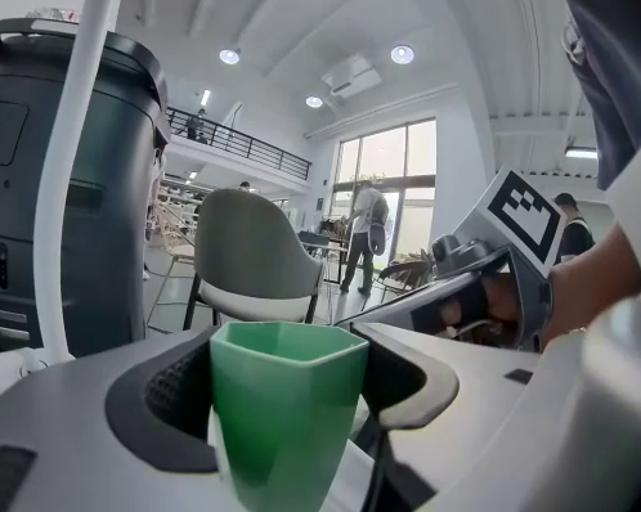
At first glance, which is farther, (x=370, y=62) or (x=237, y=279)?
(x=370, y=62)

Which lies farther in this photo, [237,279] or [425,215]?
[425,215]

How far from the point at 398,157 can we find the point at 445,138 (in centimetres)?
130.6

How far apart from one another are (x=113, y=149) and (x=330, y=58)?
17.874ft

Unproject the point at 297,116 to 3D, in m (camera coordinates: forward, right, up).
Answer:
(5.403, -0.599, 4.574)

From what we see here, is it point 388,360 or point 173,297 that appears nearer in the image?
point 388,360

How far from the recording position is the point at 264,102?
14.690 feet

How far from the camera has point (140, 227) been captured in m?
0.373

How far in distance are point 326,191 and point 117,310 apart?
6.267m

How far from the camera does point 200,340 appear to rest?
3.14 inches

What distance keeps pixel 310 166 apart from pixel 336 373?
7.159m

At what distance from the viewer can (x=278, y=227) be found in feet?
1.489

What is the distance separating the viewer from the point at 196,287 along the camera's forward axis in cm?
65.3

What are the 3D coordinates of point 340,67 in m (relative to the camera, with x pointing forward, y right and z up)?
(3.473, 0.686, 4.463)

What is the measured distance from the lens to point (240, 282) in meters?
0.485

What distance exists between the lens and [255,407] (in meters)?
0.075

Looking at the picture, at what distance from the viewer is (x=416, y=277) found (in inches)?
75.80
